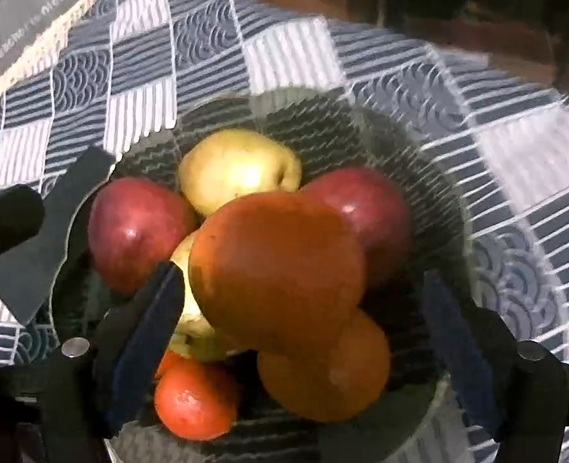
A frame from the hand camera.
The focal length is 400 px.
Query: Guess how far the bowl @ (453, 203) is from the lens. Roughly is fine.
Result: Roughly 18 cm.
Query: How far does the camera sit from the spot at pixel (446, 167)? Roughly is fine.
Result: 23 cm.
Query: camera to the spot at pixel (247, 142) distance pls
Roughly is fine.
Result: About 22 cm from the camera.
